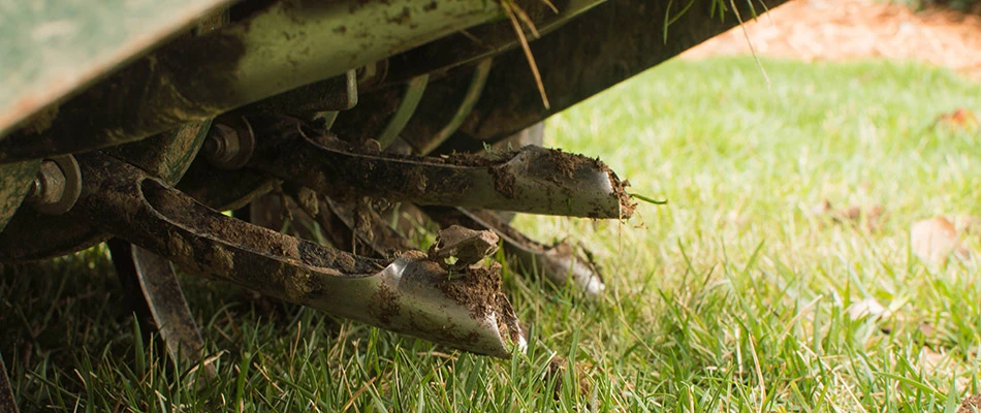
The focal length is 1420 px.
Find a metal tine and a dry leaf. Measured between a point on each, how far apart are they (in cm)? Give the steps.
Metal tine: pixel (303, 263), depth ≈ 59.7 cm
Dry leaf: pixel (936, 241), depth ≈ 102.9 cm
Offset in the image plane ≈ 40.1 cm
Depth offset = 102.9 − 59.7 = 43.2 cm
Total distance = √(offset in the image plane² + depth offset²) = √(40.1² + 43.2²) = 58.9 cm
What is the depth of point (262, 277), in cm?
59.7
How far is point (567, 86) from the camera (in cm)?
84.5
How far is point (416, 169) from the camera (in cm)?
66.1
